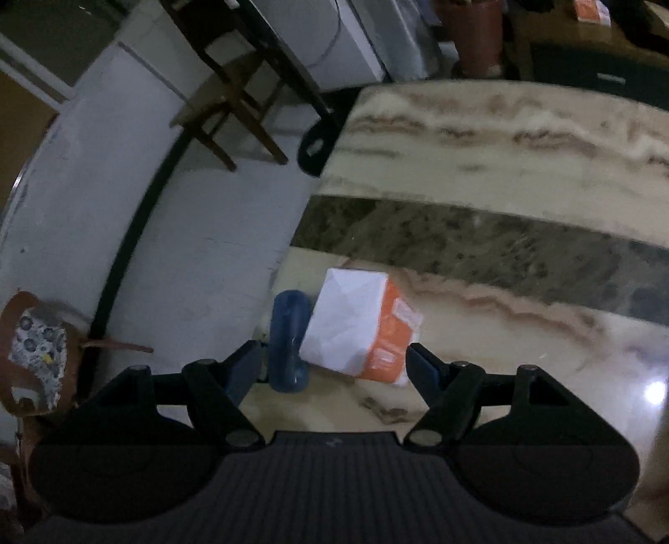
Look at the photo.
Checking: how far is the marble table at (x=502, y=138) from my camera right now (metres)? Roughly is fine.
0.41

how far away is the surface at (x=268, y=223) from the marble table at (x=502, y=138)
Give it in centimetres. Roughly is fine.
98

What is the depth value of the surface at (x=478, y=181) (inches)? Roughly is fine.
16

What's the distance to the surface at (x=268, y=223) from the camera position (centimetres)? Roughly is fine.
123

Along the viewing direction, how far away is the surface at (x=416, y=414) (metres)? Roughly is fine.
0.34

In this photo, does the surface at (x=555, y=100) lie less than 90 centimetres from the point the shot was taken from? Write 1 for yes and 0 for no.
1

